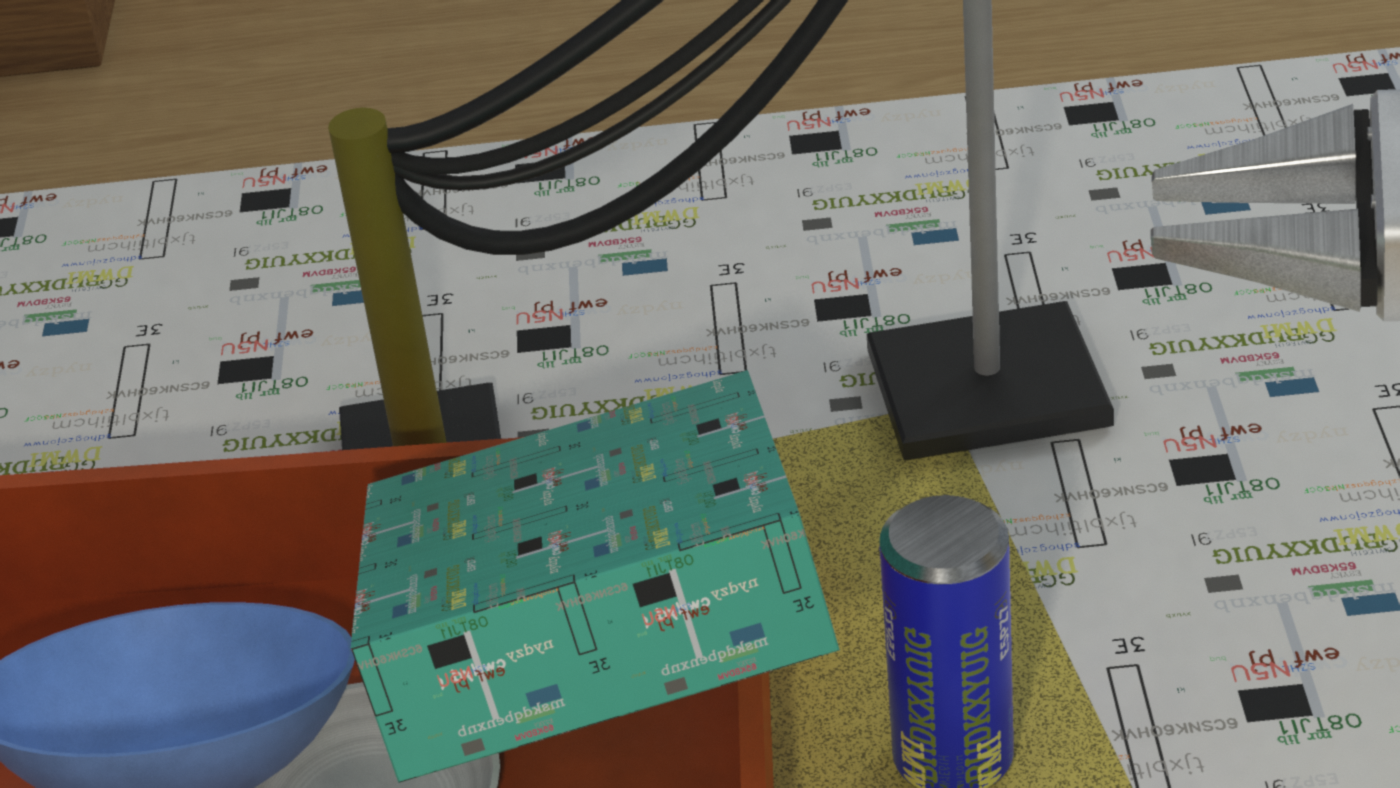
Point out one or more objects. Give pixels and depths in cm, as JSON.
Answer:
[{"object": "bowl", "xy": [172, 697], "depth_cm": 124.0}]

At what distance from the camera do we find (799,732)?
4.034ft

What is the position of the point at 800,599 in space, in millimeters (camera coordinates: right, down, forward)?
(38, 79, 1051)

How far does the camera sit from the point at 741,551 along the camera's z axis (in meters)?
1.043

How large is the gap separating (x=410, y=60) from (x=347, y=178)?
2.011 m

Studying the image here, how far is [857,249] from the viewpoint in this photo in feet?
4.960

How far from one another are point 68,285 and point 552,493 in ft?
1.677

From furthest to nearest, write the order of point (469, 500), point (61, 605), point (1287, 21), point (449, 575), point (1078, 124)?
point (1287, 21) → point (1078, 124) → point (61, 605) → point (469, 500) → point (449, 575)

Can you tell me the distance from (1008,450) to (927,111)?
0.313 metres

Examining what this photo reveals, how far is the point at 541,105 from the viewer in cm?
313.8

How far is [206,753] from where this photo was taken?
1107 millimetres

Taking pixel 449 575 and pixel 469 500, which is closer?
pixel 449 575

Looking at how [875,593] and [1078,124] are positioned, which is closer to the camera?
[875,593]

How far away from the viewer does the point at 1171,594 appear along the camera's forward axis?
1.278m

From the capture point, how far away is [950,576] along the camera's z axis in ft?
3.634

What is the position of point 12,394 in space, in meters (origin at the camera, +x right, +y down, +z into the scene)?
(-0.369, 0.000, 1.476)

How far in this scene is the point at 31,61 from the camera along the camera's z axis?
10.750 ft

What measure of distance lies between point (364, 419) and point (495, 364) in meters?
0.087
